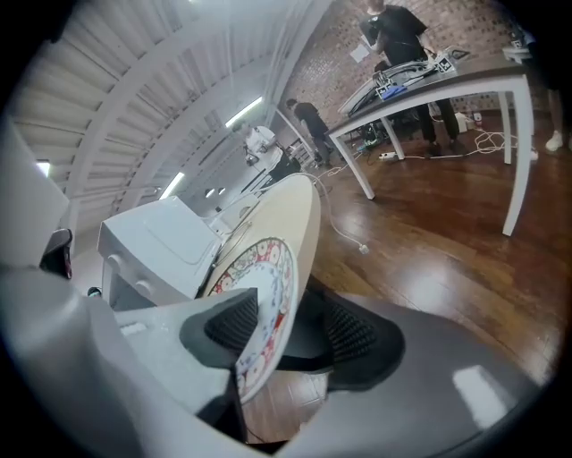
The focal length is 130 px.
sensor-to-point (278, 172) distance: 6.1 ft
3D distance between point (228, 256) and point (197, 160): 15.9 ft
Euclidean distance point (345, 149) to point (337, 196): 2.5 ft
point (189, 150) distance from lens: 10.1 ft
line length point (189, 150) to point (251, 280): 15.2 ft
